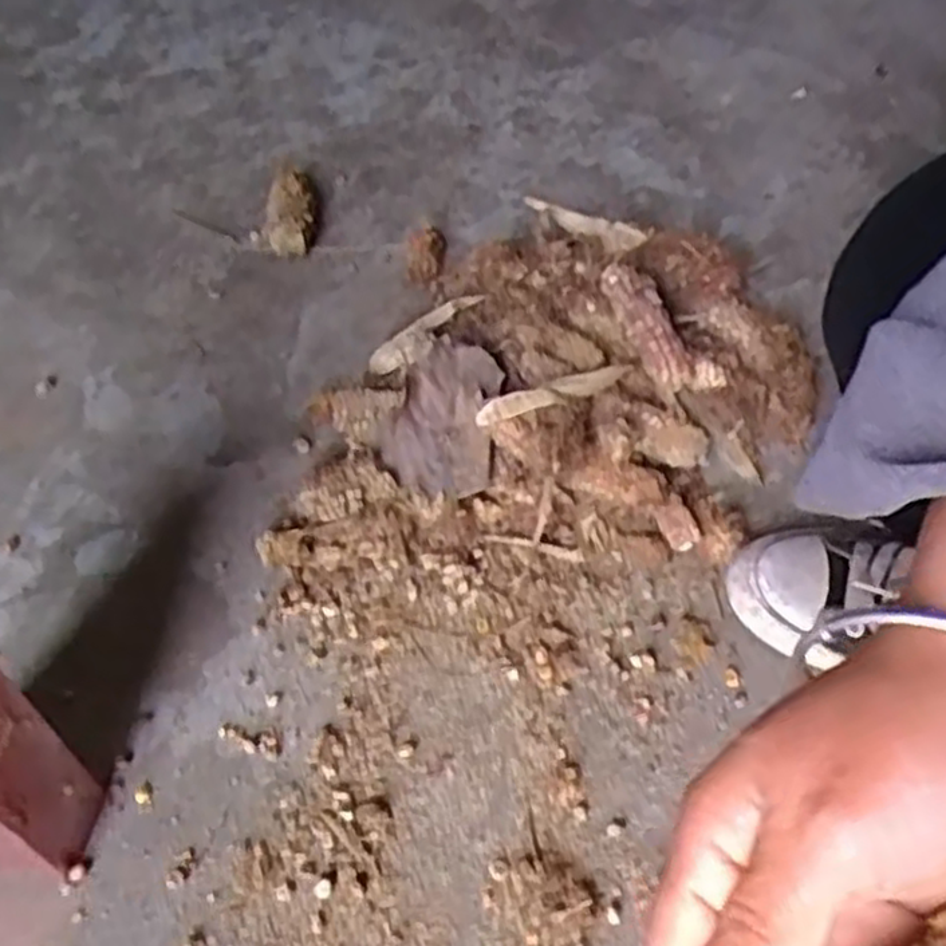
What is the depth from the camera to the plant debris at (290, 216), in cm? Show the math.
Edge pixels: (296, 166), (282, 257)
Physical span parallel to the image plane: about 7.6 cm
Span in the image = sqrt((296 - 282)^2 + (257 - 166)^2) = 92 px
Focal length: about 950 px
Distance from the camera = focal length * physical span / span in the image = 950 * 7.6 / 92 = 78.5 cm
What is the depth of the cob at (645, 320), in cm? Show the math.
Edge pixels: (615, 262), (678, 392)
Physical span parallel to the image plane: about 9.8 cm
Span in the image = sqrt((678 - 615)^2 + (392 - 262)^2) = 144 px
Distance from the camera = focal length * physical span / span in the image = 950 * 9.8 / 144 = 64.7 cm
